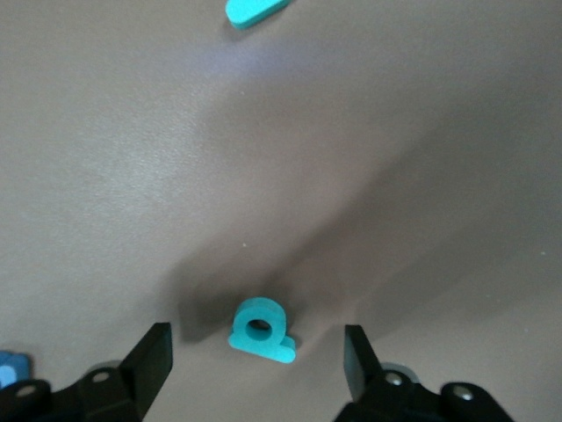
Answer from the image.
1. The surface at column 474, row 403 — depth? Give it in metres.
From where the picture was taken, the surface at column 474, row 403 is about 0.095 m away.
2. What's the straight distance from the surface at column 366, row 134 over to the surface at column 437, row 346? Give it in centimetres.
As the crow flies, the surface at column 366, row 134 to the surface at column 437, row 346 is 10.4 cm.
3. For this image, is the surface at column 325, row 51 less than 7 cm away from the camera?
No
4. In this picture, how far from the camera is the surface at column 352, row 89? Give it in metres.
The distance between the lens and the surface at column 352, row 89 is 0.133 m.
